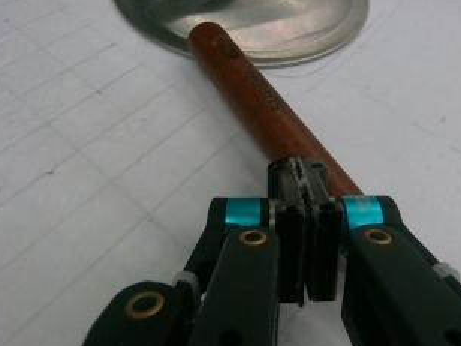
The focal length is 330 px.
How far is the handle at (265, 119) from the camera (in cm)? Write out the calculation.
Physical span ~ 1.5 cm
Opposite edges: (251, 132), (285, 103)
Span in the image = sqrt((285 - 251)**2 + (132 - 103)**2) = 45 px
Depth = focal length * physical span / span in the image = 330 * 1.5 / 45 = 11.0 cm
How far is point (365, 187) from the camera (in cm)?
12.6
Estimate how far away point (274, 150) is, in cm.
10.1
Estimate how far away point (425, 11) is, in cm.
19.5
